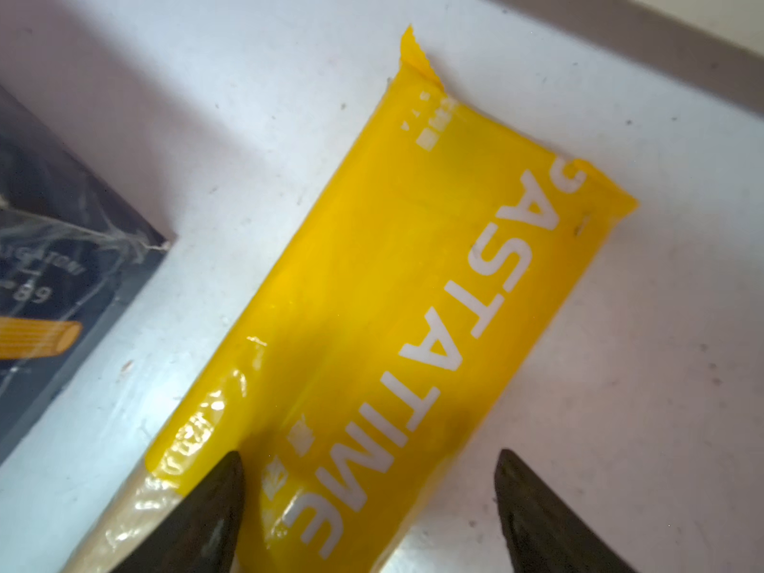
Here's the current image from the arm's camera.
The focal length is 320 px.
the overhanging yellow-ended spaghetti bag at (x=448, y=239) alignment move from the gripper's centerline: Right: 1.0 inches; up: 2.2 inches.
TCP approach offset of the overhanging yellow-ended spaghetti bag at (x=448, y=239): 1.1 inches.
